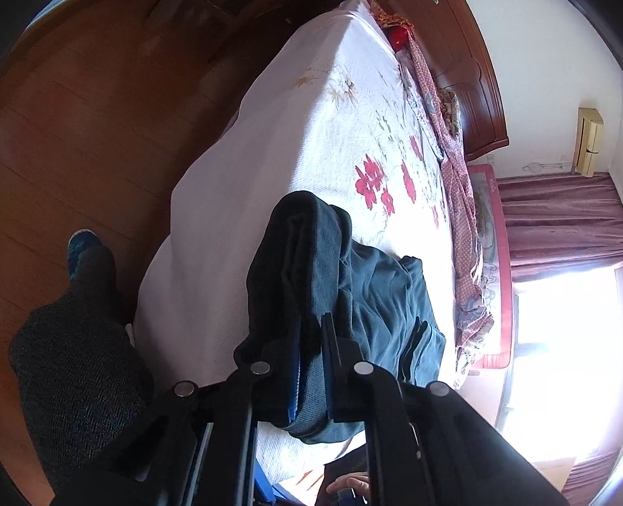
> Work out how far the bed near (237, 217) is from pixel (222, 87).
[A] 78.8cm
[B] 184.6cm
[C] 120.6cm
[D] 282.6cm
[A]
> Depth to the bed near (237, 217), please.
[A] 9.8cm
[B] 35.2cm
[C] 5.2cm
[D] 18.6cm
[D]
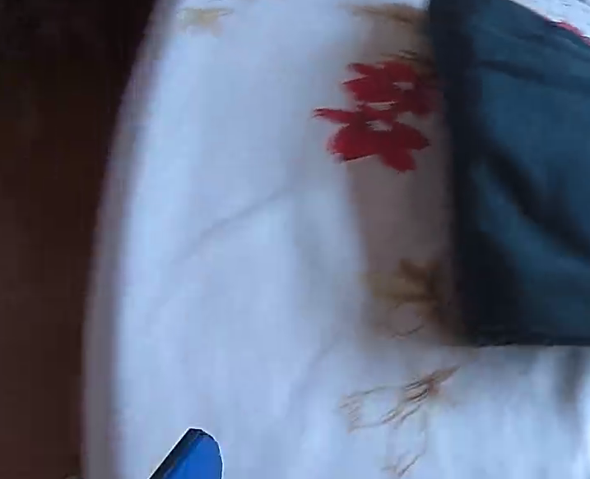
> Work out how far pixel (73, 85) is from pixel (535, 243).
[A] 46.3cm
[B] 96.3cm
[B]
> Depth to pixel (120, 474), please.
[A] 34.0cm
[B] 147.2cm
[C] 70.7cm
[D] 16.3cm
[D]
